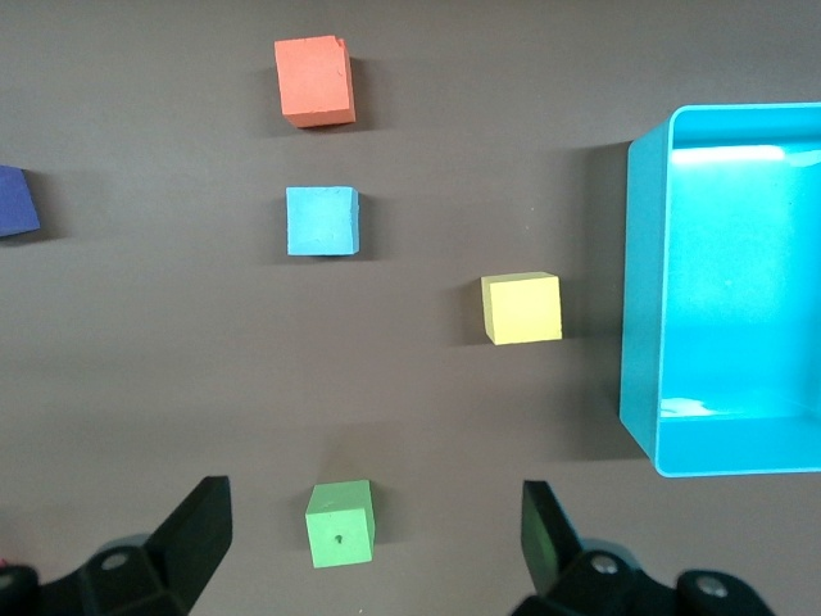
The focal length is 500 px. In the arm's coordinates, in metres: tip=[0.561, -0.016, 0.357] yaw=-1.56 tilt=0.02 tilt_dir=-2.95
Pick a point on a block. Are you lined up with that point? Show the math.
Block: at (312, 64)
Where the gripper would land: (399, 321)
Offset right in the image ≈ -0.072 m
Offset up in the image ≈ 0.237 m
Image right, in the arm's axes = (cos(yaw), sin(yaw)) = (cos(-1.56), sin(-1.56)) = (0.011, -1.000)
Image up, in the arm's axes = (-sin(yaw), cos(yaw)) = (1.000, 0.011)
Move = offset right × image right + offset up × image up = -0.072 × (0.011, -1.000) + 0.237 × (1.000, 0.011) = (0.236, 0.075) m
New position = tip + move = (0.561, -0.016) + (0.236, 0.075) = (0.797, 0.059) m
Length of the move = √(0.236² + 0.075²) = 0.248 m
Lined up (within 0.02 m)? 0.248 ≥ 0.02, so no
